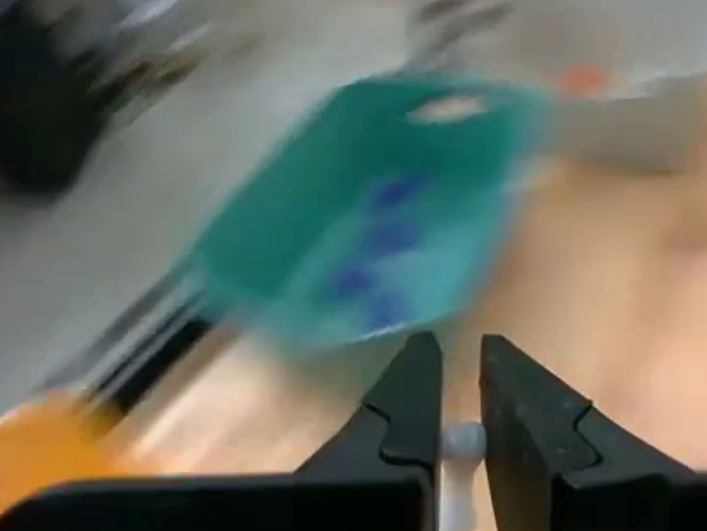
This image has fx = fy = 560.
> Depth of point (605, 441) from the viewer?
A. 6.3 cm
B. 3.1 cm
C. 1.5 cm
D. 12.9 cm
A.
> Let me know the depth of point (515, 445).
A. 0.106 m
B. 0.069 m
B.
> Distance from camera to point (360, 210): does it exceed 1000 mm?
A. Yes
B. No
B.
